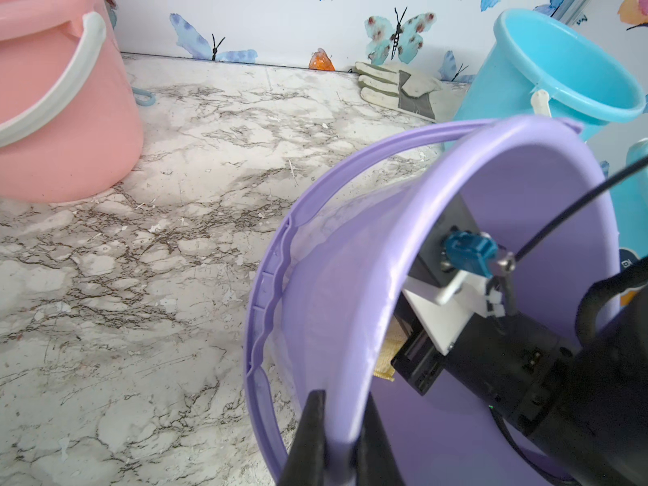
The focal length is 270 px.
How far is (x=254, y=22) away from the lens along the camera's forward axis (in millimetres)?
473

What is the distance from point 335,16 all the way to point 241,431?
607 mm

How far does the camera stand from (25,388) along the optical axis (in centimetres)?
22.8

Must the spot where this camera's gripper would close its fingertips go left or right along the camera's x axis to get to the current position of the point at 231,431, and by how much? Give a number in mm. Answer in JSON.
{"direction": "left", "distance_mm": 85}

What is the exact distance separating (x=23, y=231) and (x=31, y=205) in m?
0.030

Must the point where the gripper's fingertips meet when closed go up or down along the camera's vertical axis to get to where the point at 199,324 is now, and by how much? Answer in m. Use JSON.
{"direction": "down", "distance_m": 0.025}

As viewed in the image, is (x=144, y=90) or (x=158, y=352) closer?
(x=158, y=352)

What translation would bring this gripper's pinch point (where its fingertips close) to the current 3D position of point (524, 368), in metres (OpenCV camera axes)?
(0.104, 0.011, 0.047)

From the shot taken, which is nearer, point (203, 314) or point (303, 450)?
point (303, 450)

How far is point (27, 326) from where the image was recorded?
0.247 metres

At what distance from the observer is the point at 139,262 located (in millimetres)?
292

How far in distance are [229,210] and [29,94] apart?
7.03 inches

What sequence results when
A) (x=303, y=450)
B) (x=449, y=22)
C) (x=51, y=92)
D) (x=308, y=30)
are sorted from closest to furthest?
1. (x=303, y=450)
2. (x=51, y=92)
3. (x=308, y=30)
4. (x=449, y=22)

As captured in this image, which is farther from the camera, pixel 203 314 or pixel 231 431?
pixel 203 314

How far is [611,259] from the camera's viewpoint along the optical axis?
0.141 m

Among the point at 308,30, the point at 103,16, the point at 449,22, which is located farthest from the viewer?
the point at 449,22

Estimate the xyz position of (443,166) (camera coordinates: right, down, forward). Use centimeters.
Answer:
(3.7, -2.2, 8.4)

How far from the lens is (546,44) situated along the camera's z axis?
0.418 metres

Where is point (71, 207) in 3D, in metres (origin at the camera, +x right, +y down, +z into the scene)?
(-0.272, -0.035, 0.304)

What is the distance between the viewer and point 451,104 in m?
0.571

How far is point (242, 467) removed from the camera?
232mm

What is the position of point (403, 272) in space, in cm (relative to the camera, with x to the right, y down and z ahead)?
(2.2, 0.8, 7.4)

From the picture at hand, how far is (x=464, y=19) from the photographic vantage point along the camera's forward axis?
56.6 cm

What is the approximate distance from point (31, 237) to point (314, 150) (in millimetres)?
336

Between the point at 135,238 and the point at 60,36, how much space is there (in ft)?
0.552

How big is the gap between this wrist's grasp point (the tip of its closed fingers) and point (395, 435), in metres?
0.103

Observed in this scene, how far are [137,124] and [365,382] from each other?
0.382m
